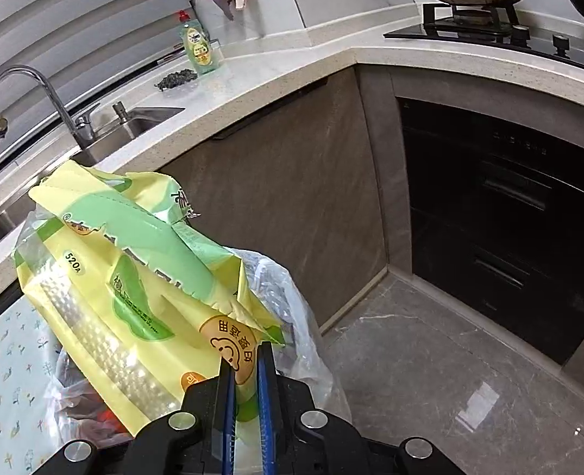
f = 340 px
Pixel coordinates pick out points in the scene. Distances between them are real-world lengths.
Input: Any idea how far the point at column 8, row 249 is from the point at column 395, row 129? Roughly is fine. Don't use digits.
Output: Eighty-four centimetres
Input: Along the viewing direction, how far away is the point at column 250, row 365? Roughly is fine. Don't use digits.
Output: Twelve centimetres
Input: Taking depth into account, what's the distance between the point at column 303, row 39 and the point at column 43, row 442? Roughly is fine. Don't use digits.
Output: Ninety-three centimetres
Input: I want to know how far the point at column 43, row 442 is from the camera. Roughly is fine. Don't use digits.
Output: Twenty centimetres
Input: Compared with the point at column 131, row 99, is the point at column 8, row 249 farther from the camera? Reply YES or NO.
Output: NO
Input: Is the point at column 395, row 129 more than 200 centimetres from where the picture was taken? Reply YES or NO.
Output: NO
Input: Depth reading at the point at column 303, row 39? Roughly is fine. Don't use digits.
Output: Seventy-six centimetres
